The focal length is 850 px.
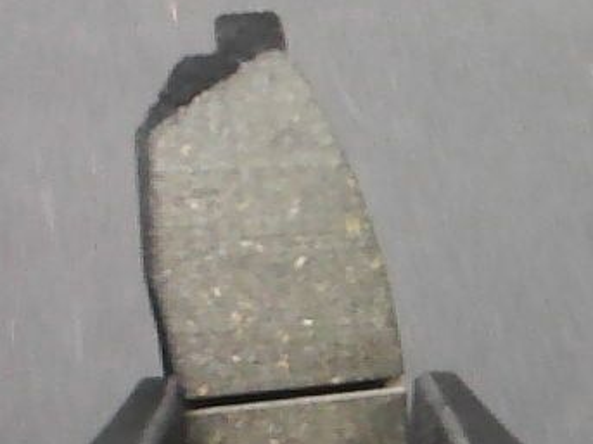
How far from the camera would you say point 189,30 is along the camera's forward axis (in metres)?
0.34

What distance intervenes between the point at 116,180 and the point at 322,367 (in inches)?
8.21

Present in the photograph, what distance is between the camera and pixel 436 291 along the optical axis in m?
0.30

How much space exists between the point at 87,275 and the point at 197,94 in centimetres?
18.4

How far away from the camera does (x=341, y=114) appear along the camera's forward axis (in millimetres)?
331

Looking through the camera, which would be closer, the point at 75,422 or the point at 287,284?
the point at 287,284

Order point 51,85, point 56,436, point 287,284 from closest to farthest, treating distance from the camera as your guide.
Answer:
1. point 287,284
2. point 56,436
3. point 51,85

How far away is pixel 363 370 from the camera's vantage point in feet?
0.39

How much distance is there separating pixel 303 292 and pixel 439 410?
2.6 centimetres

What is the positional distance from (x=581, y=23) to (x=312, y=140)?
276mm

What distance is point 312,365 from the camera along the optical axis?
0.387 ft

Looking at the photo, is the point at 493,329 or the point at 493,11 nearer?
the point at 493,329

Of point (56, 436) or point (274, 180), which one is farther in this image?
point (56, 436)

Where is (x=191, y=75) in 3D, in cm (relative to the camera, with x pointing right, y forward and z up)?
(-1.6, 12.7, 2.2)

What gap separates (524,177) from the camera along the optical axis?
12.85 inches

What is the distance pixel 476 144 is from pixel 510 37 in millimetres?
56

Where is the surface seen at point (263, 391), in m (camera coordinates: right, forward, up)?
(-0.004, 0.116, -0.023)

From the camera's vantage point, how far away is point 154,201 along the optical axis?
12.0 centimetres

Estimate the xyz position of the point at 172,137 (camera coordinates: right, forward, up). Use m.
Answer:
(-0.018, 0.122, 0.012)

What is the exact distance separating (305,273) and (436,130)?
0.732 ft

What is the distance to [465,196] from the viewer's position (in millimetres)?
321

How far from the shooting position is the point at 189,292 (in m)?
0.12

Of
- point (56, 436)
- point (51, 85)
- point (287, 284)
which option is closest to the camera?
point (287, 284)
